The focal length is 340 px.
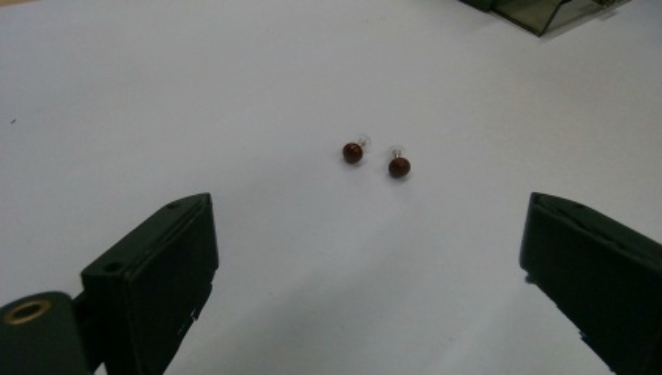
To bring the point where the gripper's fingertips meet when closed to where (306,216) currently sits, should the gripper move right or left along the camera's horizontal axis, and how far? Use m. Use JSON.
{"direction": "left", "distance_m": 0.022}

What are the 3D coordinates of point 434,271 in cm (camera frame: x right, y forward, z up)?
(4.7, 15.2, -3.7)

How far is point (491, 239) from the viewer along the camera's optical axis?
16.5cm

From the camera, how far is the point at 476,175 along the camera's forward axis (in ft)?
0.635

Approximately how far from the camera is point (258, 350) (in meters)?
0.126

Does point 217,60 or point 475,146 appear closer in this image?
point 475,146

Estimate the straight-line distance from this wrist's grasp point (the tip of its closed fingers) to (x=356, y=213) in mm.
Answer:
58

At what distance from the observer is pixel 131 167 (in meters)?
0.182

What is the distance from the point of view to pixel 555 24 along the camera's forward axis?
11.95 inches

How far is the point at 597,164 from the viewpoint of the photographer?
20.6 centimetres

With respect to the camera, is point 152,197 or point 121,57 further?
point 121,57

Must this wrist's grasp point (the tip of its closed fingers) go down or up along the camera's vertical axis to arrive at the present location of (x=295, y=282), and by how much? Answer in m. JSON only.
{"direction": "down", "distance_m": 0.033}

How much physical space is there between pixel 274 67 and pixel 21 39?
19.8 centimetres

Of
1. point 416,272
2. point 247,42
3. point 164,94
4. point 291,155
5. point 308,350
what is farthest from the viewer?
point 247,42

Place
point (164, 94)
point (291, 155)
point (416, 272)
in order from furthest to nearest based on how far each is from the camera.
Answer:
point (164, 94) > point (291, 155) > point (416, 272)

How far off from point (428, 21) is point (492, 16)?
72 mm

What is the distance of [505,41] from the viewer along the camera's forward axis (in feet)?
1.011

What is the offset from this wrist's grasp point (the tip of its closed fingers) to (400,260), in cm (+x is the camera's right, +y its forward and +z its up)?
(2.2, 4.2, -2.6)

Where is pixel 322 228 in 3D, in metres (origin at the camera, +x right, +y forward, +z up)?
(-0.004, 0.164, -0.020)

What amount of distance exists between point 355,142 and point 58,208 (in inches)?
6.00

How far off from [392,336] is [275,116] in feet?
0.483

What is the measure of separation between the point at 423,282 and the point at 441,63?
196 millimetres

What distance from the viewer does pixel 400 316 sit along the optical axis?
13.8 centimetres

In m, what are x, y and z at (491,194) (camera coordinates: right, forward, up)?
(0.087, 0.185, -0.004)

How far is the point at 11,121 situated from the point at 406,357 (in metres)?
0.253

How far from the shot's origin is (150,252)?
0.211 feet
